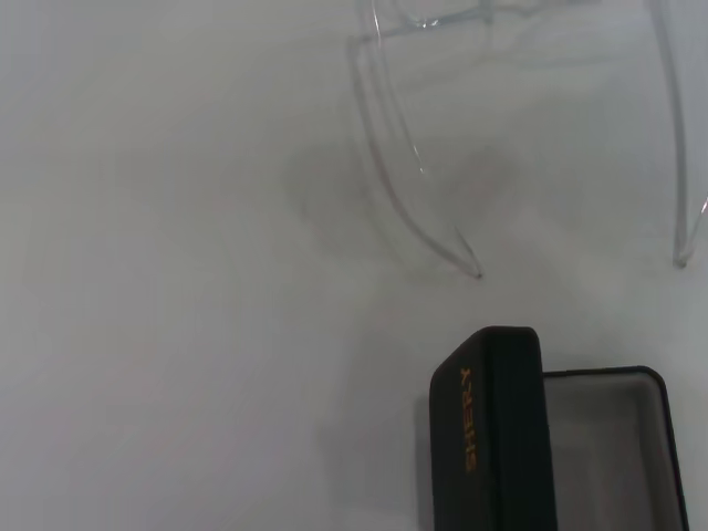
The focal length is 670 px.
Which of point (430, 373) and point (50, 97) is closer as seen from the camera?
point (430, 373)

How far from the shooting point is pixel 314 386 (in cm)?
29.3

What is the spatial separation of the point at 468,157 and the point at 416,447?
0.135 m

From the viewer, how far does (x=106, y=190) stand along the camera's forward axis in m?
0.355

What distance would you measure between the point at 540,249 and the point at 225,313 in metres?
0.146

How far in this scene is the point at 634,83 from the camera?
0.309m

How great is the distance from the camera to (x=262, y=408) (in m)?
0.295

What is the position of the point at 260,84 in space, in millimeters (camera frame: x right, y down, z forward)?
(-45, -98, 357)

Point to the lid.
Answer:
(492, 433)

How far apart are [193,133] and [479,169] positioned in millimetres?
151

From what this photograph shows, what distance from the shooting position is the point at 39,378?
0.326 metres

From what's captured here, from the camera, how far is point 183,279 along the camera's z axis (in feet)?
1.073

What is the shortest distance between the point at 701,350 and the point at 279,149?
0.209 metres

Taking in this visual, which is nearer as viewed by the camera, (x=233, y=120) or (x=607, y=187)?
(x=607, y=187)

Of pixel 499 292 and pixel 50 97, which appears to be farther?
pixel 50 97

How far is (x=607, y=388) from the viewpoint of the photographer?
26.8cm

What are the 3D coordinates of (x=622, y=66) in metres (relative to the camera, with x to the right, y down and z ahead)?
(0.127, -0.093, 0.313)

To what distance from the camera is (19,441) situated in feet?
1.036
